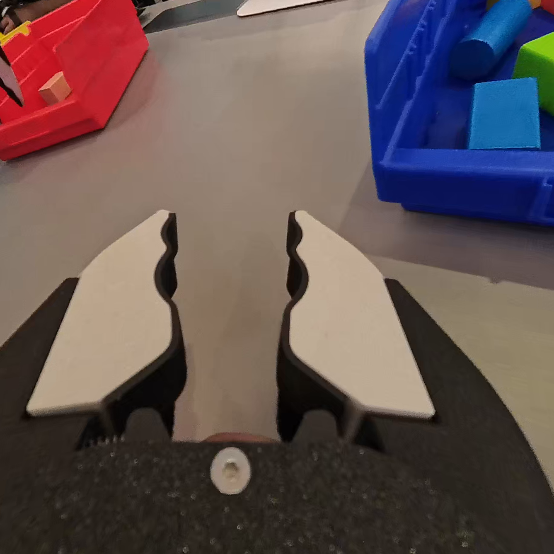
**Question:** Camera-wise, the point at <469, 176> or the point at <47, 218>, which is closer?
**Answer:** The point at <469, 176>

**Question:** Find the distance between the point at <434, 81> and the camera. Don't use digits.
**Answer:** Two hundred nineteen millimetres

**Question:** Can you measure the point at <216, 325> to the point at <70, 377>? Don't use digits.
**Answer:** One hundred thirty-six millimetres

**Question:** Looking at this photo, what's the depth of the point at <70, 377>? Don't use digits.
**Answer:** Sixty-four millimetres

